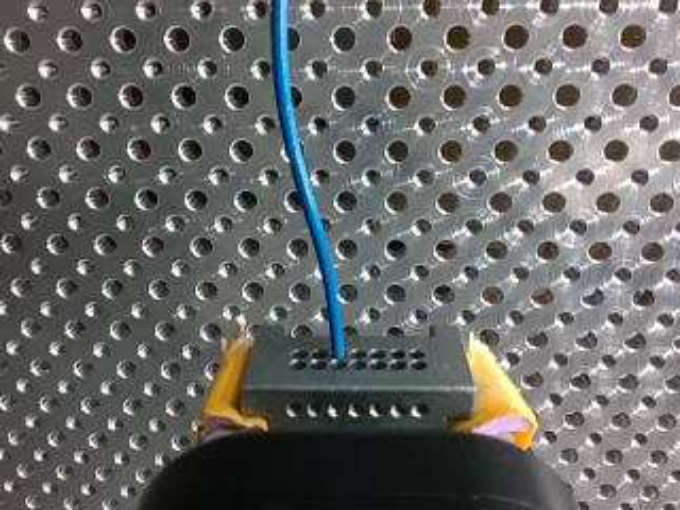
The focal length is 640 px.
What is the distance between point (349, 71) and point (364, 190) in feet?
0.147

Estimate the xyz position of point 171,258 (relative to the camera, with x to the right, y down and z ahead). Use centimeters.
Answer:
(-7.0, 0.1, 26.8)

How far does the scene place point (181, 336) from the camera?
0.926 ft

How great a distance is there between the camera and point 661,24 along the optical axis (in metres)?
0.222

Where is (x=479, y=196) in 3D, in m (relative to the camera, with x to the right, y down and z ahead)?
(0.054, -0.023, 0.249)

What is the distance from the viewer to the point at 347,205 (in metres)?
0.258

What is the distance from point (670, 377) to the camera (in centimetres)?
27.2

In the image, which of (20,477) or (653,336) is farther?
(20,477)

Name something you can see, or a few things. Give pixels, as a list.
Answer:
- blue cable [307,192]
- connector [360,372]

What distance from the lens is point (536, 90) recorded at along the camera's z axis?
0.764 feet

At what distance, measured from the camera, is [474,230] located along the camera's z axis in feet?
0.842

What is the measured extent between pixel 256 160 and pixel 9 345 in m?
0.146

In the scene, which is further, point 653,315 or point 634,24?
point 653,315

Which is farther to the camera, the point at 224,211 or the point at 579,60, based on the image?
the point at 224,211

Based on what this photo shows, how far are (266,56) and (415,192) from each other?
75 mm

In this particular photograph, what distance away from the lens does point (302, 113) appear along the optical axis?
24.2cm

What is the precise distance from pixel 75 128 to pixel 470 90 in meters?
0.151

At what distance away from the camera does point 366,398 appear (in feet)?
0.347
